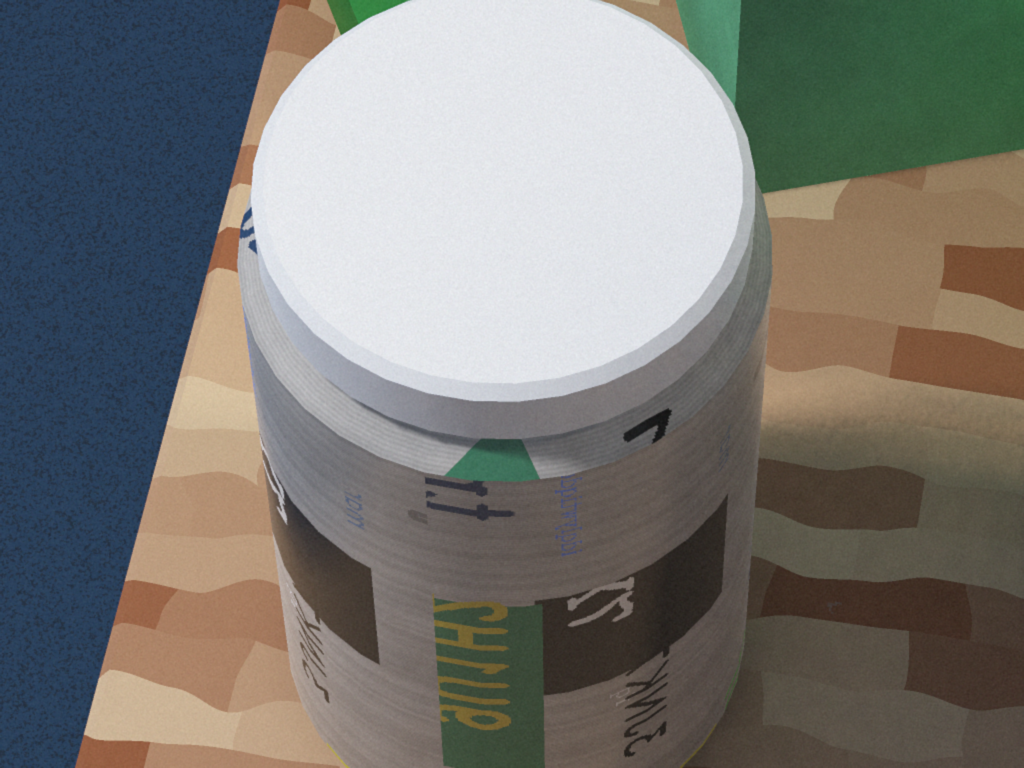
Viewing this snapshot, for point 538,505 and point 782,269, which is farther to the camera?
point 782,269

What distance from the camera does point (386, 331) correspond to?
0.602 m

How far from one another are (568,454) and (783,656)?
144 mm

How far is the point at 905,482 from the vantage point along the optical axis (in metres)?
0.762

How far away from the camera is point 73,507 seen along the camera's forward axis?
4.956ft

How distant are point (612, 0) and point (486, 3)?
0.192m

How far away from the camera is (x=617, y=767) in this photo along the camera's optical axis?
70.5cm

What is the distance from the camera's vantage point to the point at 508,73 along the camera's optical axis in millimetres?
627

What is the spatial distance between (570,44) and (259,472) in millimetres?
163

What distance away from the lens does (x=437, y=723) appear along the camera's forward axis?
0.686 metres

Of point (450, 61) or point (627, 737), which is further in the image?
point (627, 737)

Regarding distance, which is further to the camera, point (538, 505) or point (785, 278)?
point (785, 278)

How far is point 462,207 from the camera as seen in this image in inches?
24.18

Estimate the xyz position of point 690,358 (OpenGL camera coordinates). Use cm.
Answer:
(2.7, 0.4, -61.1)

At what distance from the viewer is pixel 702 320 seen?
60.5 centimetres

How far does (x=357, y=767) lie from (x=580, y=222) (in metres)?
0.149

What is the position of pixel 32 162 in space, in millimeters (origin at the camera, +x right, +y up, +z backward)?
(-192, 89, -1595)
